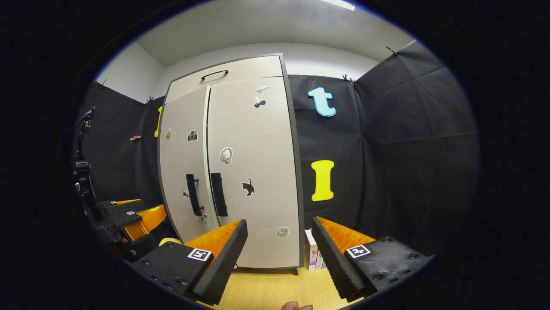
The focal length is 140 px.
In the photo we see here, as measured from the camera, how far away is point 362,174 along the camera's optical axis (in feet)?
2.89

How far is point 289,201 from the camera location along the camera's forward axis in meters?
0.38

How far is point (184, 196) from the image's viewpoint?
1.237ft

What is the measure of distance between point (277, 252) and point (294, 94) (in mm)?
1043

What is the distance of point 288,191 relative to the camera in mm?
380

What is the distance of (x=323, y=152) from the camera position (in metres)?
0.88

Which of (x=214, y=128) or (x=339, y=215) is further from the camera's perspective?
(x=339, y=215)

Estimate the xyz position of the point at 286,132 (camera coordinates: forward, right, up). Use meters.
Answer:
(0.385, 0.030, 0.084)

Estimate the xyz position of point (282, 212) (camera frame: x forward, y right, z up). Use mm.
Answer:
(378, 20, -182)

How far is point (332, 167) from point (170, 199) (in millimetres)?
929

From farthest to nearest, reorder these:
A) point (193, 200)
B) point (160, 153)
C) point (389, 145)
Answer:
point (389, 145)
point (160, 153)
point (193, 200)

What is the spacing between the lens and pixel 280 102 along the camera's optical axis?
0.39 m

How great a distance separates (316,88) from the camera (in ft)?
2.95

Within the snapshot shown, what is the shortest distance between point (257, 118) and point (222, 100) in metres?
0.14

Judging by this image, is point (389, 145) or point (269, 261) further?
point (389, 145)

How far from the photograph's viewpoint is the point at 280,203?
14.89 inches

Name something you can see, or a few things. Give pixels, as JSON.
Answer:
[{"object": "black cloth wall", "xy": [408, 150]}]

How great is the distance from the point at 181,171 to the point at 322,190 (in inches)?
32.55
